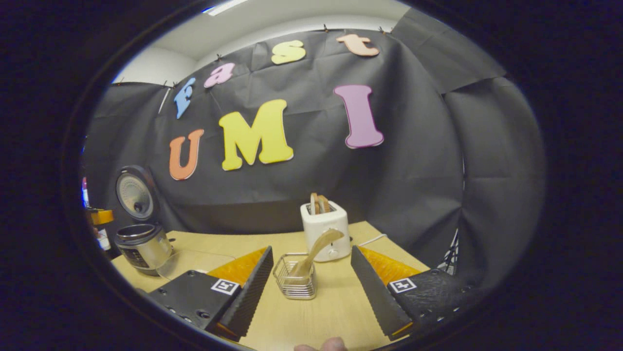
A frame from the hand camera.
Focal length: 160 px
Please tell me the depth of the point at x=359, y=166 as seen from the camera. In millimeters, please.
Approx. 618 millimeters

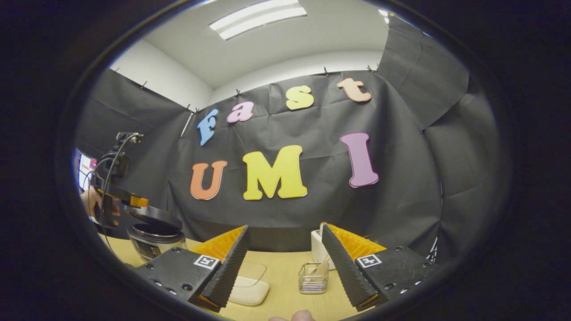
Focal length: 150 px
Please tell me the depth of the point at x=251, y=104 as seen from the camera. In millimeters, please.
Approx. 1108 millimeters

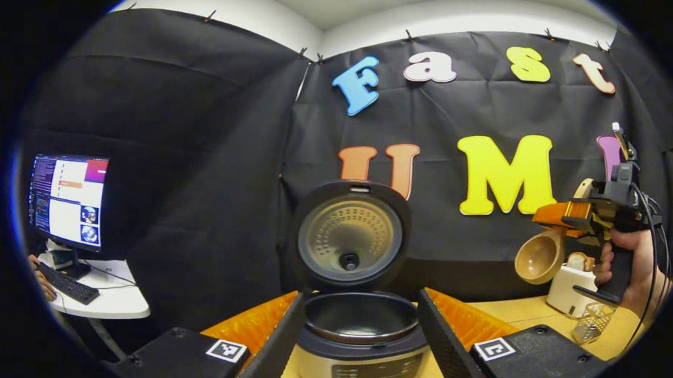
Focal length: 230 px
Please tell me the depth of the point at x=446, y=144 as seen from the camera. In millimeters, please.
Approx. 635 millimeters

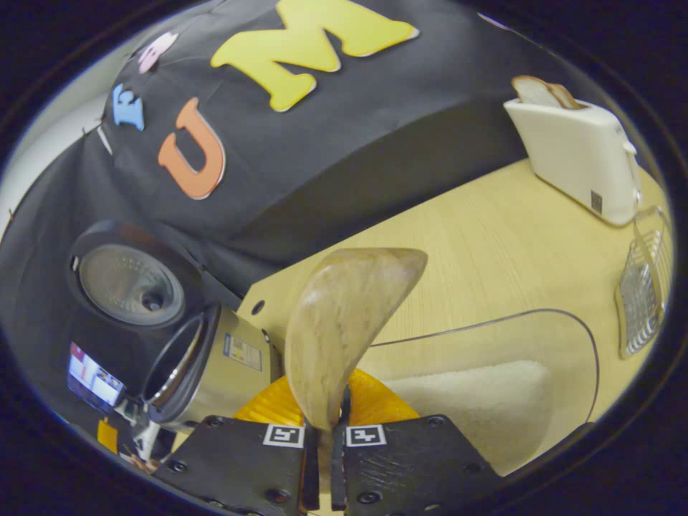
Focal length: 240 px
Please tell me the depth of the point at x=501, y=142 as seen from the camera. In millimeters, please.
Approx. 304 millimeters

